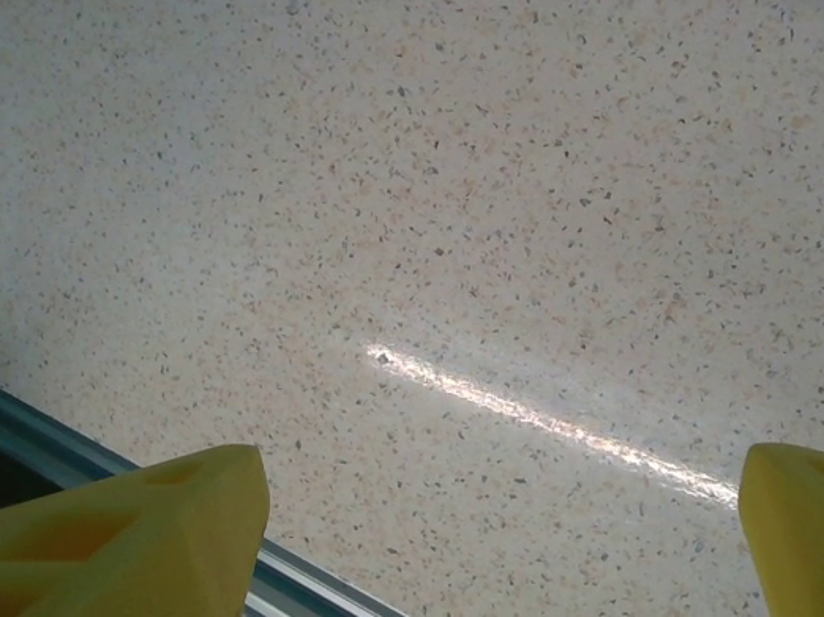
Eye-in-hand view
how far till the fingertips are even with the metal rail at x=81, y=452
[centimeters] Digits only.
22.7

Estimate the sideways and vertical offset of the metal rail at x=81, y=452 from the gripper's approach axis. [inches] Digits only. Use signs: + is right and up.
-10.6, -8.8

